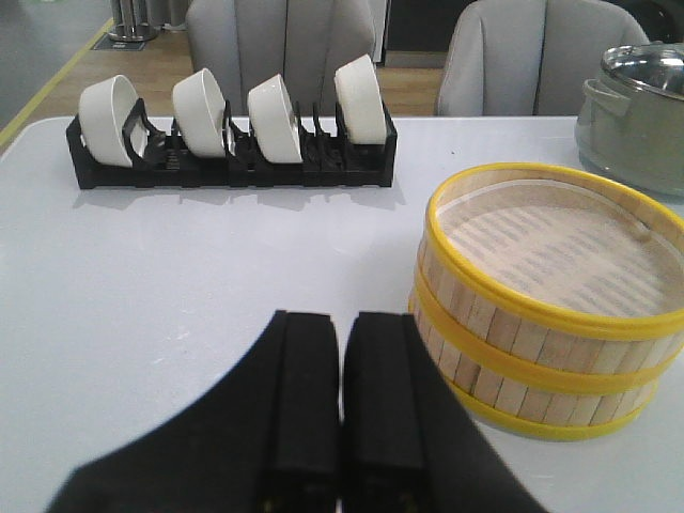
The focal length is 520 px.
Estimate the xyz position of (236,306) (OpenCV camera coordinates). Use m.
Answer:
(-0.103, 0.071, 0.511)

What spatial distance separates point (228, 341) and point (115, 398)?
100 mm

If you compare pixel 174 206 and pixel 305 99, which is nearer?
pixel 174 206

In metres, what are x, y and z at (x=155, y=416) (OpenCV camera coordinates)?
(-0.145, 0.142, 0.408)

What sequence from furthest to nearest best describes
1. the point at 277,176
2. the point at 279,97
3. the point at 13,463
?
1. the point at 277,176
2. the point at 279,97
3. the point at 13,463

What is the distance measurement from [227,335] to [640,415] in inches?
14.12

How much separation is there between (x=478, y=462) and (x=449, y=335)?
350 mm

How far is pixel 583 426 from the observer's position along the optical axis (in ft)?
1.329

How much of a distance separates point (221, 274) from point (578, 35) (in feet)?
2.917

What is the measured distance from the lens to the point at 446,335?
0.416 metres

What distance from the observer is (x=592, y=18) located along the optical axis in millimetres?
1045

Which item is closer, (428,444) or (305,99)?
(428,444)

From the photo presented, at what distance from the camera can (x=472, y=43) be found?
1015 mm

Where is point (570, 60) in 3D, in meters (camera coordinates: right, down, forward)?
(0.455, -0.345, 1.058)

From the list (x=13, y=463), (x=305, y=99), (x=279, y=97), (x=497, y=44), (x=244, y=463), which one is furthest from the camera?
(x=305, y=99)

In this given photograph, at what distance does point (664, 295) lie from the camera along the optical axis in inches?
16.13

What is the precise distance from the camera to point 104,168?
660 millimetres

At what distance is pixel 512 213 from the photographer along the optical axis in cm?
49.1

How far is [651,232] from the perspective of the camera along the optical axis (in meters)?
0.464

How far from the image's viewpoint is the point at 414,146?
0.813 m

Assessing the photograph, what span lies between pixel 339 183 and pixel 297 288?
0.688 ft

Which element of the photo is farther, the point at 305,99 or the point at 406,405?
the point at 305,99

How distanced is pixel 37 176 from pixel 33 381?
34.8cm
